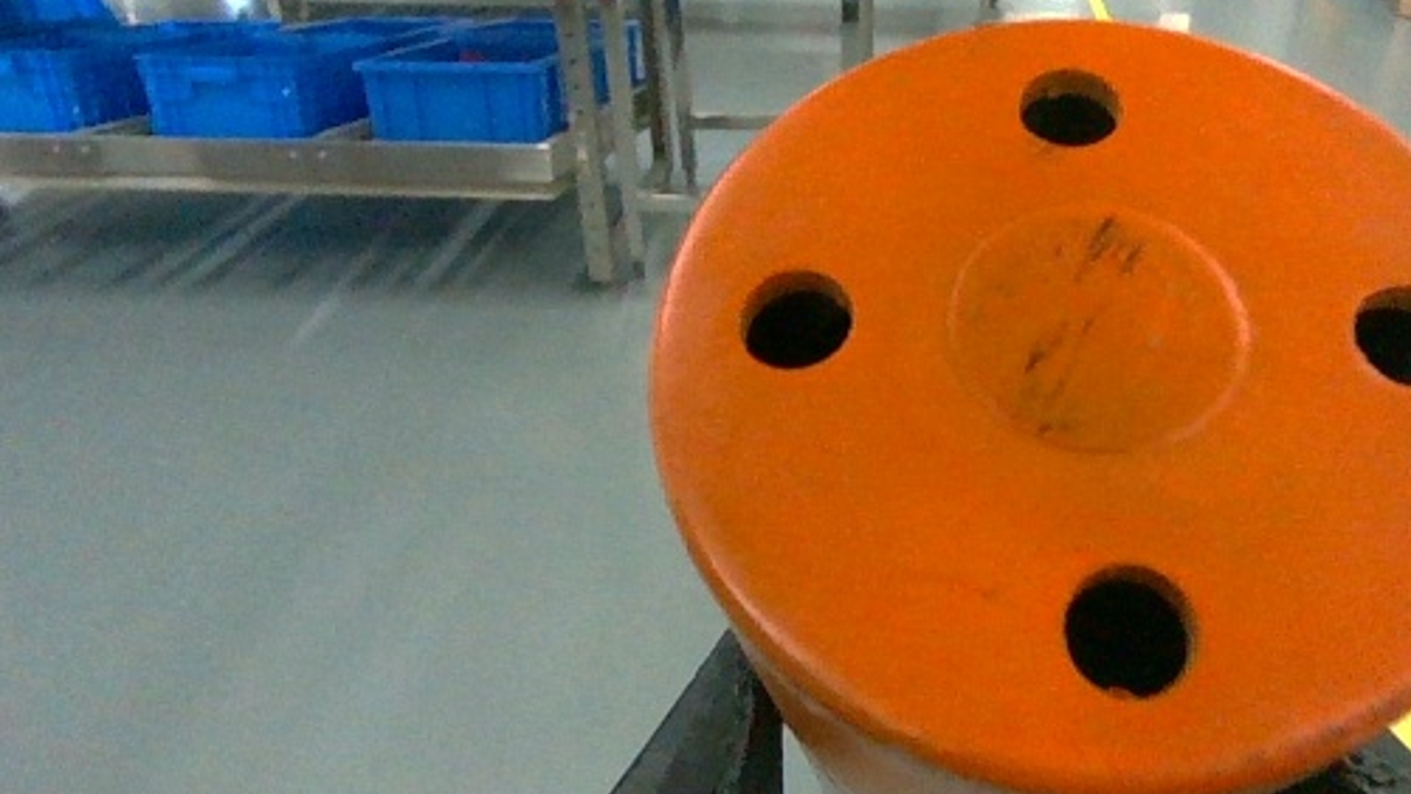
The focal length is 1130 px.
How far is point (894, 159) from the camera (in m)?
0.067
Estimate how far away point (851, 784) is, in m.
0.079
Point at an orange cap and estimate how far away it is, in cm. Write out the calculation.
Location: (1094, 420)
Endpoints: (911, 48), (1295, 779)
Apparent size = √((1295 − 911)² + (779 − 48)²) = 826 px
True size ≈ 4.9 cm
Distance = focal length × true size ÷ apparent size = 1130 × 4.9 ÷ 826 = 6.7 cm
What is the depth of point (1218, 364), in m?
0.065
